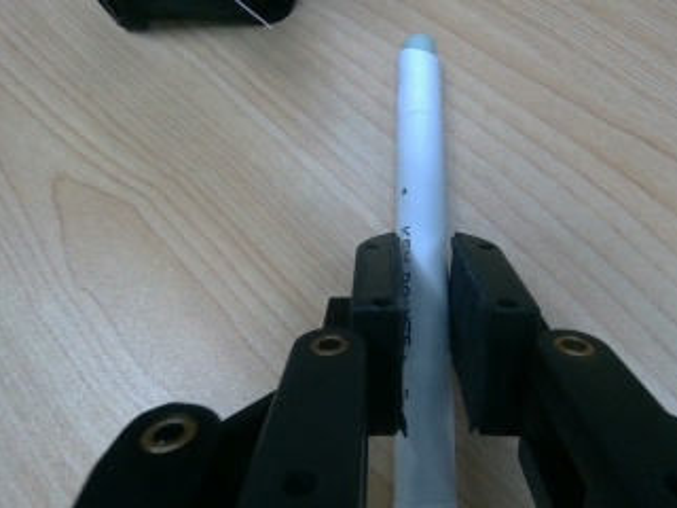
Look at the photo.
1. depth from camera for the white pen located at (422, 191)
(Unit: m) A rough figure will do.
The distance from the camera to the white pen located at (422, 191) is 0.10 m.
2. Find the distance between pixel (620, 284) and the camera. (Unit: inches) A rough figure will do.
Along the camera's viewing axis, pixel (620, 284) is 4 in out.
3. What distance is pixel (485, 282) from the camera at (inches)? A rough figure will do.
In camera coordinates, pixel (485, 282) has a depth of 3 in.
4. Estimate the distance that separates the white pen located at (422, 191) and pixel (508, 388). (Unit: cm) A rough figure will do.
The distance from the white pen located at (422, 191) to pixel (508, 388) is 4 cm.
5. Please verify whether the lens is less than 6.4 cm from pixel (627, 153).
No
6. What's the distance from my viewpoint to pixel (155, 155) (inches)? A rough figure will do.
Along the camera's viewing axis, pixel (155, 155) is 5 in out.
